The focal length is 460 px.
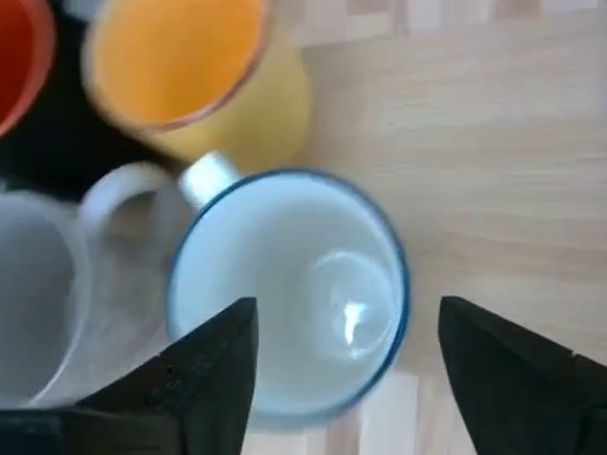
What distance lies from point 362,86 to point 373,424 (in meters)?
0.19

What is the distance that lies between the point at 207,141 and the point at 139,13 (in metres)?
0.07

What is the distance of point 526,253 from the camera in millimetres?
231

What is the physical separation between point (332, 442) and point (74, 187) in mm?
198

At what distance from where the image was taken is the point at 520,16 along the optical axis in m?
0.26

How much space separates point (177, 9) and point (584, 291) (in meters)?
0.24

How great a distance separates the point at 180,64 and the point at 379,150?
0.386ft

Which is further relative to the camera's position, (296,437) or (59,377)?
(296,437)

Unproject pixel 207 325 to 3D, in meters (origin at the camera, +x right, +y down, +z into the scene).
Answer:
(-0.018, 0.019, 0.087)

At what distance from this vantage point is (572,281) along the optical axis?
221 millimetres

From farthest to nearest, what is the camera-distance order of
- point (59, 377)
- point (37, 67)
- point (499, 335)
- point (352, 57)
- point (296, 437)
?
1. point (352, 57)
2. point (296, 437)
3. point (37, 67)
4. point (59, 377)
5. point (499, 335)

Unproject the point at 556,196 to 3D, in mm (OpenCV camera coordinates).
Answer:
(128, -16, 231)

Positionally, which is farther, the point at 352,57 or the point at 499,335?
the point at 352,57

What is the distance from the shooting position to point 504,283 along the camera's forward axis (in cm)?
23.1

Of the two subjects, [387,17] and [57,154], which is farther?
[387,17]

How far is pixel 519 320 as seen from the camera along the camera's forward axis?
226 millimetres

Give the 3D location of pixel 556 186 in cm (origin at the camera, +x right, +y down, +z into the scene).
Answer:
(12.8, -2.1, 23.2)

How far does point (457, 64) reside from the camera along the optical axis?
26.4cm

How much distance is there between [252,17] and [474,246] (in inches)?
6.17

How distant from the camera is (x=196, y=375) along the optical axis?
0.07 m

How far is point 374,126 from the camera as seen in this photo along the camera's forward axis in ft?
0.90

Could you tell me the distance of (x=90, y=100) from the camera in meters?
0.23

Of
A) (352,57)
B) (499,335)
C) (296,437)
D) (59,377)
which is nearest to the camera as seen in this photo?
(499,335)
